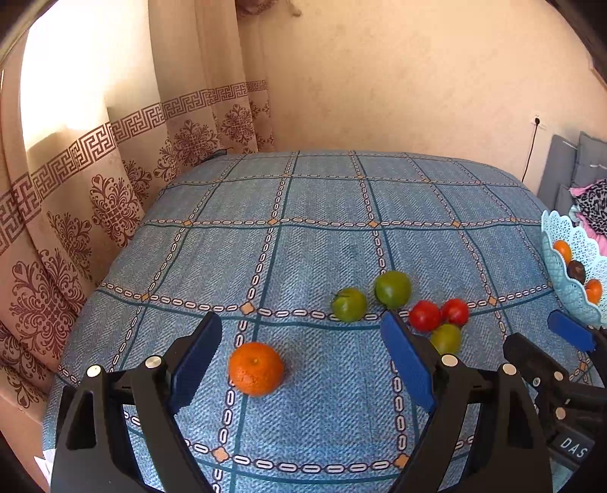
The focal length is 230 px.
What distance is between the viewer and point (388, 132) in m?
0.958

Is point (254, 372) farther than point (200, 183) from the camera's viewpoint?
No

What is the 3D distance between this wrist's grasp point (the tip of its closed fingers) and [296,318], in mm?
66

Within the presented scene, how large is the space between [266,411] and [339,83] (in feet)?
3.698

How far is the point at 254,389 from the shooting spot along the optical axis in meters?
0.132

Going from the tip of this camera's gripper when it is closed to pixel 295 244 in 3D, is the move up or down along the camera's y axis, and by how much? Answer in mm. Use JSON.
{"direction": "up", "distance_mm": 41}

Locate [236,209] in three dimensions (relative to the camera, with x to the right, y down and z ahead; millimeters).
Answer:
(-92, -59, 320)

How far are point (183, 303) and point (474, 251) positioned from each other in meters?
0.339

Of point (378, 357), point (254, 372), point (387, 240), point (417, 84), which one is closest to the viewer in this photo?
point (254, 372)

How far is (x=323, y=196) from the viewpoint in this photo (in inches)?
13.02

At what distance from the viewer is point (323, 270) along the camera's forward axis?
0.764 feet

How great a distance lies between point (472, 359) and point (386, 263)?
13.5cm

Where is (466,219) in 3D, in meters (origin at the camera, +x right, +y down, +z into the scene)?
(0.241, -0.046, 0.278)

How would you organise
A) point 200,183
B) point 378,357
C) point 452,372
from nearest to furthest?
1. point 452,372
2. point 378,357
3. point 200,183

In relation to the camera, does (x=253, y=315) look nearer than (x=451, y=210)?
Yes

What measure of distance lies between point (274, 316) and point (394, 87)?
3.577ft

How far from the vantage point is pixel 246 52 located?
0.712m

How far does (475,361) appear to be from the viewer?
5.62 inches

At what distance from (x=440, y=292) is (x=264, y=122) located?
1031mm

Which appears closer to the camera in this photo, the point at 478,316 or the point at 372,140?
the point at 478,316

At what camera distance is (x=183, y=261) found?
0.252 meters

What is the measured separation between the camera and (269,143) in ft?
3.405

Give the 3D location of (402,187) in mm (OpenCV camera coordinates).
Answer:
(165, -104, 347)

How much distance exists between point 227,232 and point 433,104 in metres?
1.104

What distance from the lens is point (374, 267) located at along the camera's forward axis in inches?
9.24

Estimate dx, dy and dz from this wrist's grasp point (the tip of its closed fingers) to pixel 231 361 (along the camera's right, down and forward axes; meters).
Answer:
(-0.047, 0.041, 0.010)

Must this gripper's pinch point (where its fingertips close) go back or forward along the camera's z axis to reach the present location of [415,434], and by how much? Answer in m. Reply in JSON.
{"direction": "back", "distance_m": 0.018}
